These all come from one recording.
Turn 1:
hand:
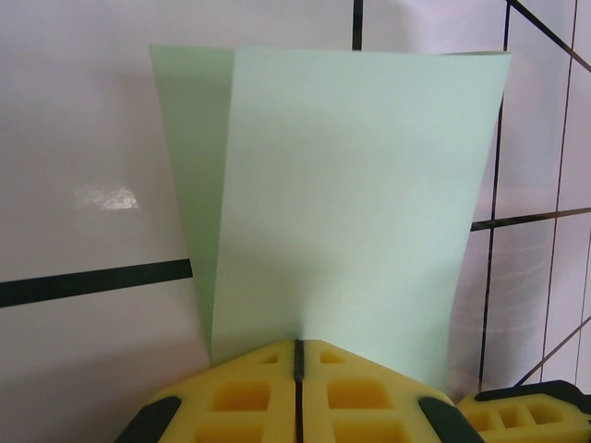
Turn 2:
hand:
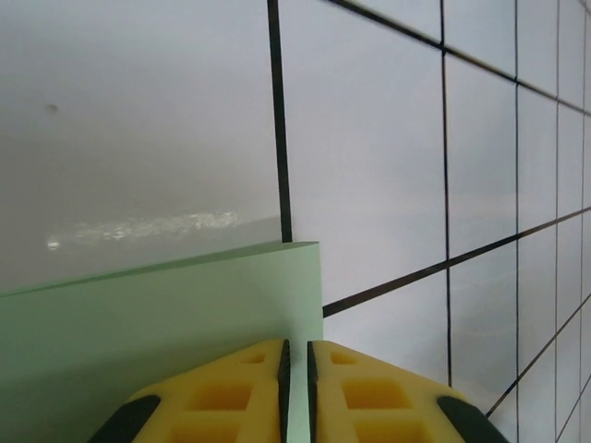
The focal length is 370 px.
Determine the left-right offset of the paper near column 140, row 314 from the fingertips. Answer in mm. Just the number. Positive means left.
33
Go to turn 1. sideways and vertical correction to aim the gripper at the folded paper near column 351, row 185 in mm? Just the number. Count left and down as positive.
(-13, -40)
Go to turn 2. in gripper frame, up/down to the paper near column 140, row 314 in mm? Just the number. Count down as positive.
-22
